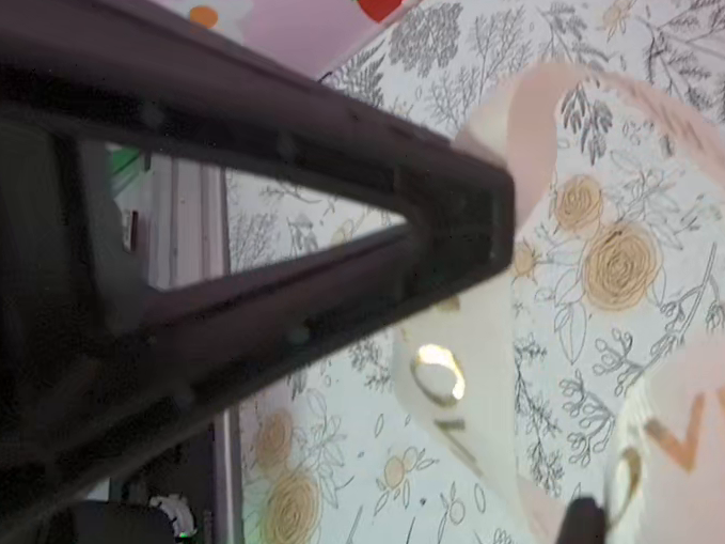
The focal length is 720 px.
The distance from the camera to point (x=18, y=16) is 9.2 cm.
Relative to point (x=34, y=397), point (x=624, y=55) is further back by 23.4 cm.
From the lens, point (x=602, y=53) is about 35.5 cm away.
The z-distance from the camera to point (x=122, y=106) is 9.3 cm.
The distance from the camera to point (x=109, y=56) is 9.2 cm.
